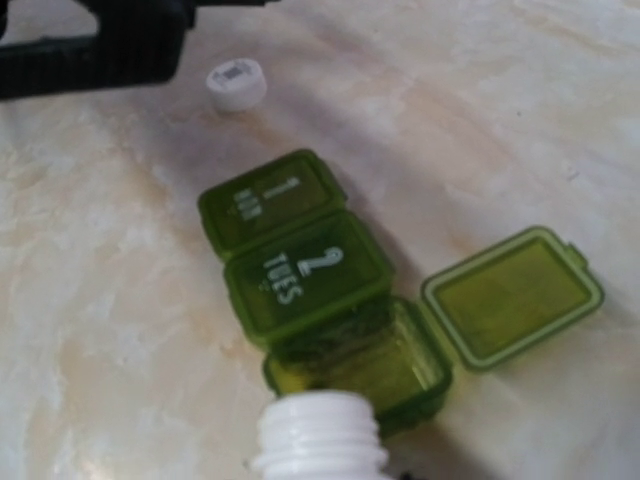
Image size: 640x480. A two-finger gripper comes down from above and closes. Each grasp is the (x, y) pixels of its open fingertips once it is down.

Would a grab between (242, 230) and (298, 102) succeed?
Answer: No

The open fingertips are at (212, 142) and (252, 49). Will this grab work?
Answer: Yes

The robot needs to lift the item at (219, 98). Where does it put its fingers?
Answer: [[189, 109], [288, 73]]

